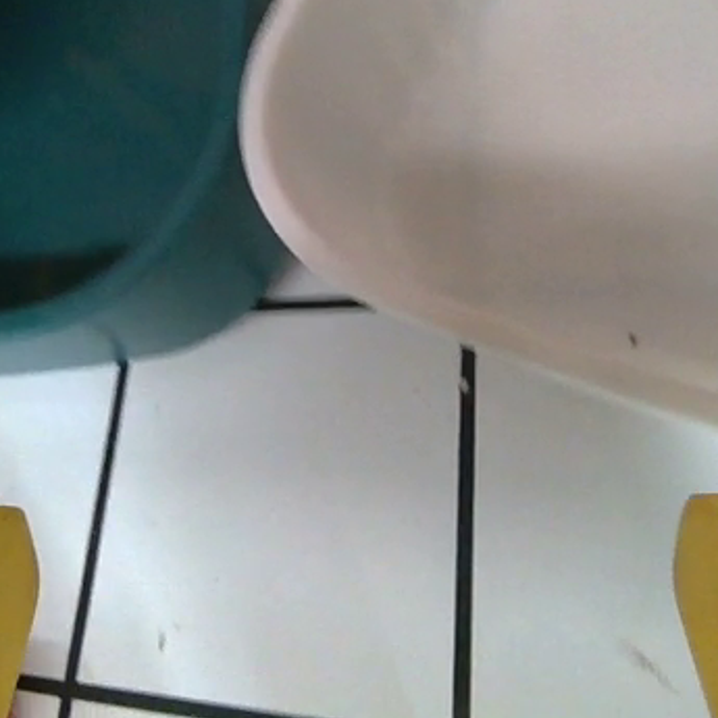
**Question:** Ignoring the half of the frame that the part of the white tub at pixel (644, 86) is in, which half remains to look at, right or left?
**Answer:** Left

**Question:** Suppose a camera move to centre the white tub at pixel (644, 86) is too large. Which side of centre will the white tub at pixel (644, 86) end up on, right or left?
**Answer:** Left

